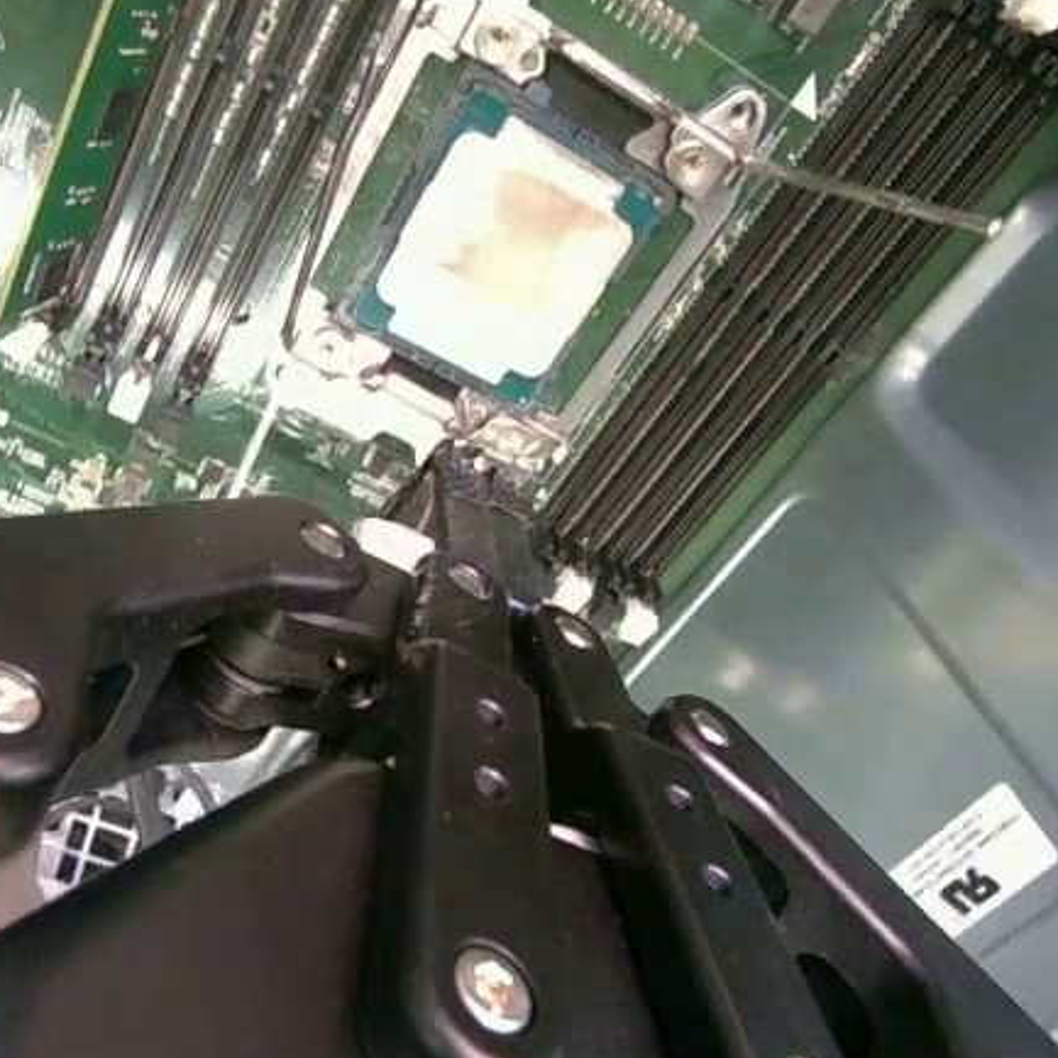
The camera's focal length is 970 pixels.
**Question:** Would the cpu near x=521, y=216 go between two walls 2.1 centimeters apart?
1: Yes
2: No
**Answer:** 2

